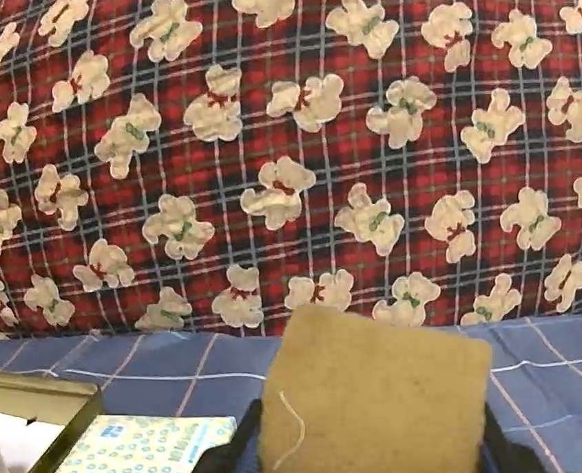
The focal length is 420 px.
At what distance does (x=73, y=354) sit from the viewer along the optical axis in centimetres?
42.3

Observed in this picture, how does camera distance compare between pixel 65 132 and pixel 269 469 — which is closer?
pixel 269 469

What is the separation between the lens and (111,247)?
43.4 centimetres

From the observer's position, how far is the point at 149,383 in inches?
14.20

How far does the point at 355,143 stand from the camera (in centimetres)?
41.3

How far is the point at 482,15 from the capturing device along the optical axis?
38.1cm

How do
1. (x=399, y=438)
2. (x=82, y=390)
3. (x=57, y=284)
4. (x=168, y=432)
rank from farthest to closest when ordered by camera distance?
(x=57, y=284) → (x=82, y=390) → (x=168, y=432) → (x=399, y=438)

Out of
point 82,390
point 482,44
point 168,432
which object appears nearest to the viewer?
point 168,432

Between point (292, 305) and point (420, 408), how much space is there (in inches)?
14.68

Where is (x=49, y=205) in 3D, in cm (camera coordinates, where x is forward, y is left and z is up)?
(42.6, 27.7, 4.5)

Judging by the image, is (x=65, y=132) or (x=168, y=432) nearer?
(x=168, y=432)

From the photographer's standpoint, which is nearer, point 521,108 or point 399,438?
point 399,438

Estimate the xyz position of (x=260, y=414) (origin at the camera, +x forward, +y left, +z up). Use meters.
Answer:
(0.098, 0.009, -0.044)

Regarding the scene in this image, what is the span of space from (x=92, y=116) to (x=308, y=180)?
0.798 ft

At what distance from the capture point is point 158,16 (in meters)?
0.38

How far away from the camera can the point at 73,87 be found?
0.40 meters

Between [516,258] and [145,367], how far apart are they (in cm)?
42.1

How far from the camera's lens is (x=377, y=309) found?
457mm

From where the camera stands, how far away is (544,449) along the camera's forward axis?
0.22m

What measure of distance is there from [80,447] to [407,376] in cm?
18.6

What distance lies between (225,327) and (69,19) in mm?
404

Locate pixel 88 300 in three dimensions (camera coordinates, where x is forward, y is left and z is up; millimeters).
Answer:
(456, 243, -66)

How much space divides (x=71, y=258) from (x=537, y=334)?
1.742ft
